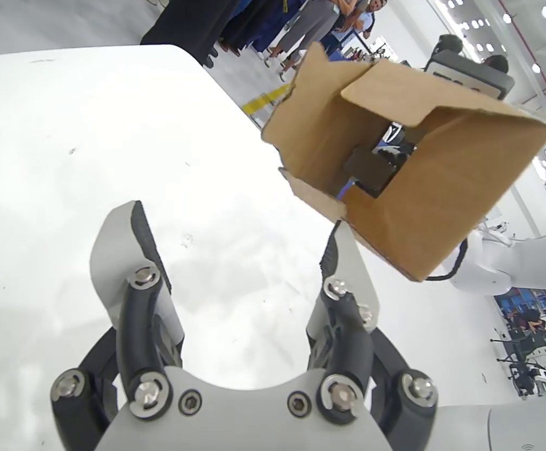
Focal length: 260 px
How far is the cardboard carton at (444, 176) from me, looking through this camera, in millimetres? A rough figure will do. 117 mm
How far is the point at (266, 11) from me, looking through this camera, in millimetres? A rough figure will do. 2474 mm
How far is the point at (396, 310) from me, looking through this camera, in millimetres? A rough figure will do. 2784 mm
How far is the point at (237, 165) from me, looking through this camera, in millimetres? A rough figure will do. 489 mm
How far is the point at (473, 450) from me, looking through this camera, in millimetres? A rough figure will do. 321 mm
How far is the point at (158, 0) from me, looking through this camera, in millimetres? A rough figure will do. 2085 mm
Does the gap between the lens and the point at (520, 163) exceed 49 mm? Yes
What's the camera's distance to the point at (285, 283), in millimetres? A rough figure will do. 426 mm
